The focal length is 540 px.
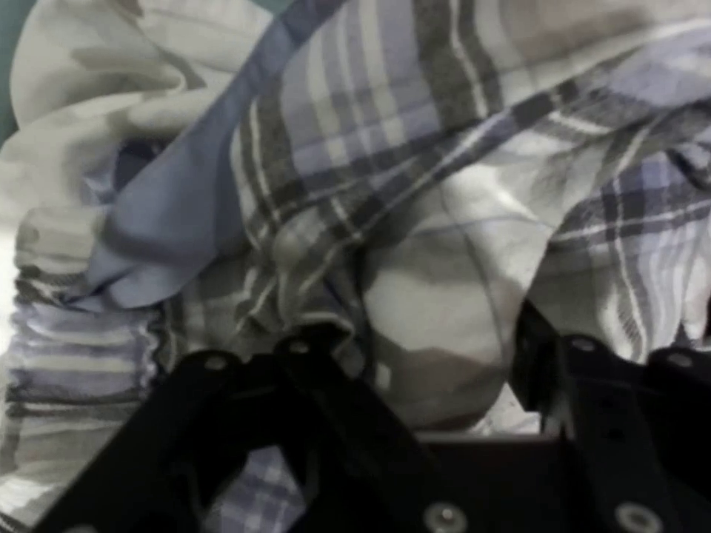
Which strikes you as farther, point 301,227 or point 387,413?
point 301,227

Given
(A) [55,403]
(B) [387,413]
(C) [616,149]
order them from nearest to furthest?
(B) [387,413]
(C) [616,149]
(A) [55,403]

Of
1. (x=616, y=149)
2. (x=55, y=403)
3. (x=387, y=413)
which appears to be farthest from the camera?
(x=55, y=403)

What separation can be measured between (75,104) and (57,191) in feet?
0.09

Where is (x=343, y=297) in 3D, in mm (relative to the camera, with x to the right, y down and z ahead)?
(-3, 8, 131)

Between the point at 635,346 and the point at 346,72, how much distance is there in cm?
11.6

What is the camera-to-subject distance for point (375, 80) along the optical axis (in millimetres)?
119

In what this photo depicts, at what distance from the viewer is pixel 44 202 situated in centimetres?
16.9

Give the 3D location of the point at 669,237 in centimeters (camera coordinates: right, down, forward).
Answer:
(9.2, -0.8, 16.8)

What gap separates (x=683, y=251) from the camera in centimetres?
17.3

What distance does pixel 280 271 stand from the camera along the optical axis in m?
0.13

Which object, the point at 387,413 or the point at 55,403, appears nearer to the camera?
the point at 387,413

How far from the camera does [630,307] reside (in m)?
0.16

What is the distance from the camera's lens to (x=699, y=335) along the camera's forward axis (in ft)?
0.68

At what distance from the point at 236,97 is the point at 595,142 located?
0.09 meters

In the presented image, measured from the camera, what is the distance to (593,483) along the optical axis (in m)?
0.08

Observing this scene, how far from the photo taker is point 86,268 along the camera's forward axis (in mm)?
151

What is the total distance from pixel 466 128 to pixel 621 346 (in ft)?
0.29

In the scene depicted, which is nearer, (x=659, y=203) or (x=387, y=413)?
(x=387, y=413)

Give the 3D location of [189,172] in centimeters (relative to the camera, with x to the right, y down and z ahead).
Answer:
(-4.5, -2.6, 14.6)

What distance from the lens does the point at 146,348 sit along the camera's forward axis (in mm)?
155

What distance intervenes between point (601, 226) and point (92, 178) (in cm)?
15.3
